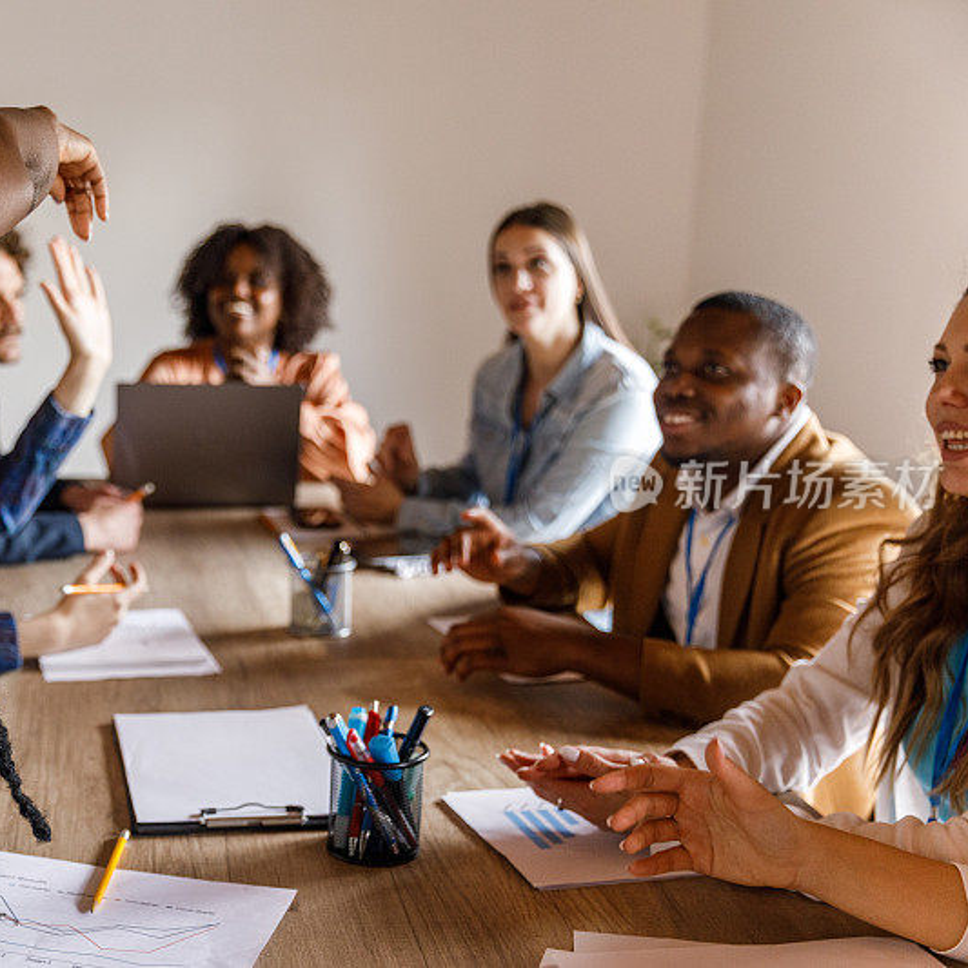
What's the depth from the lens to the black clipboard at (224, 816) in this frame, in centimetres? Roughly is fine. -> 198
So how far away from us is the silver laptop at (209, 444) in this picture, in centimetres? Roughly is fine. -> 346
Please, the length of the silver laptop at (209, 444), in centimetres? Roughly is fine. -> 32
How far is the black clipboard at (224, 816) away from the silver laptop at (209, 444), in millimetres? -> 1536
